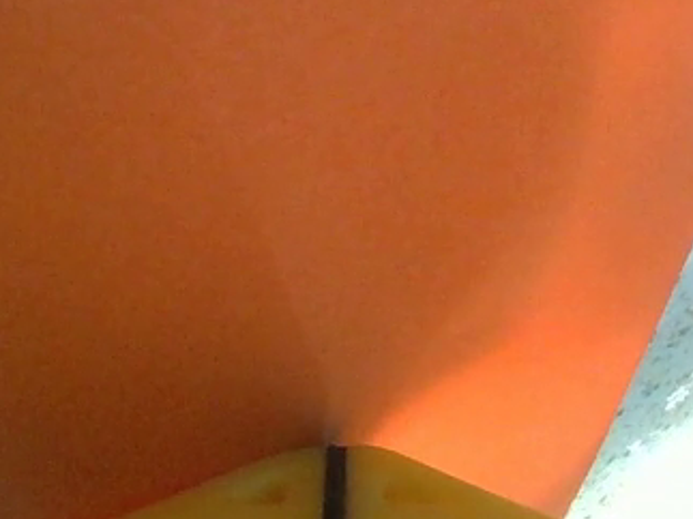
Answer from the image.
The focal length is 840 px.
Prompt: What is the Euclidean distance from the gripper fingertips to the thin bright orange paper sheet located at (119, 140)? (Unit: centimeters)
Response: That's about 5.7 centimeters.

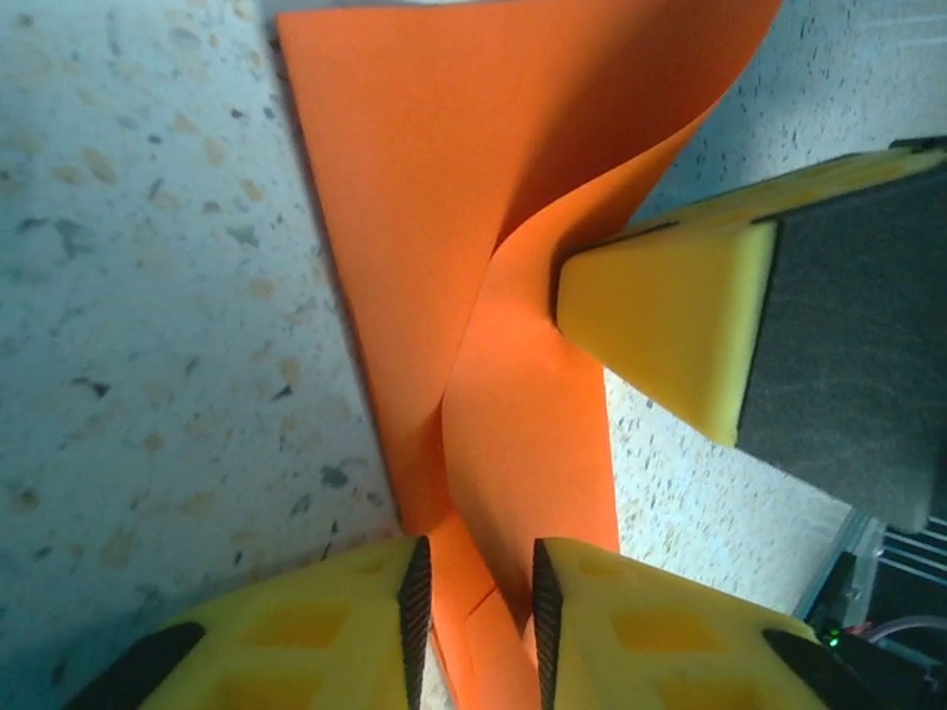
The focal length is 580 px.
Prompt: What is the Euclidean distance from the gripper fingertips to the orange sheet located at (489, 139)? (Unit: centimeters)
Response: That's about 6.8 centimeters.

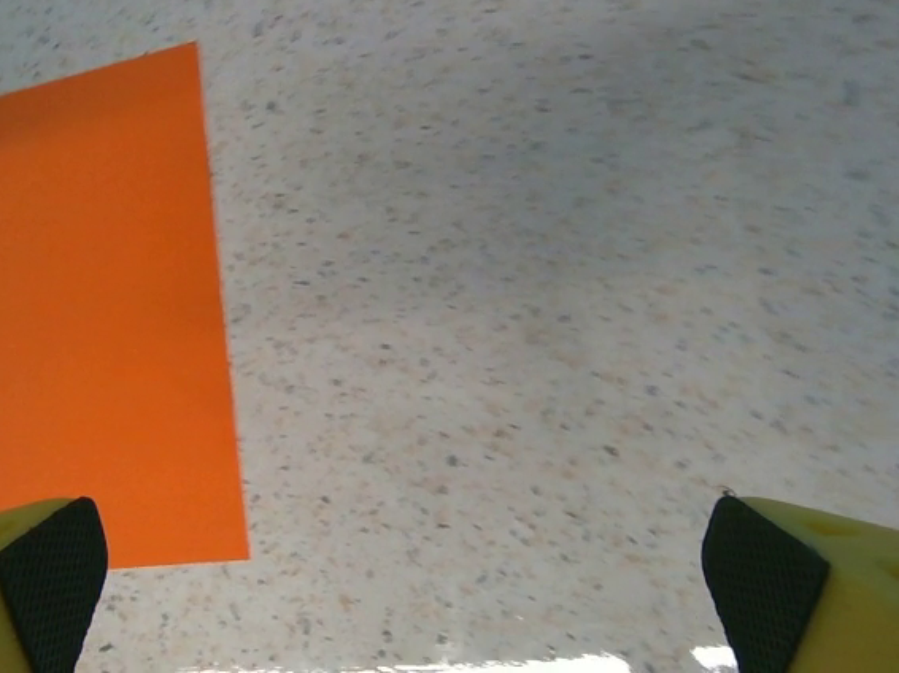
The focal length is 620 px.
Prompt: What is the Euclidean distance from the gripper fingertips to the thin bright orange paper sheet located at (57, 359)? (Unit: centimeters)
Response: That's about 20.2 centimeters.

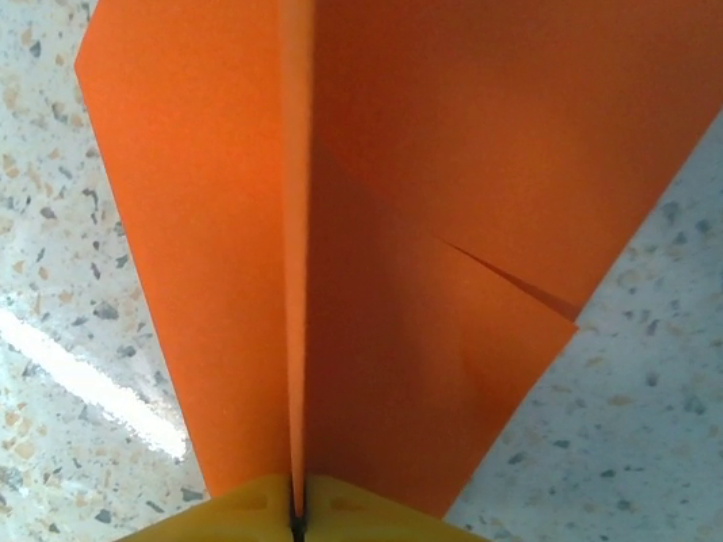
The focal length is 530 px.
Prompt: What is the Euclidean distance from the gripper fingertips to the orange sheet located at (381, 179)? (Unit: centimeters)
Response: That's about 5.8 centimeters.

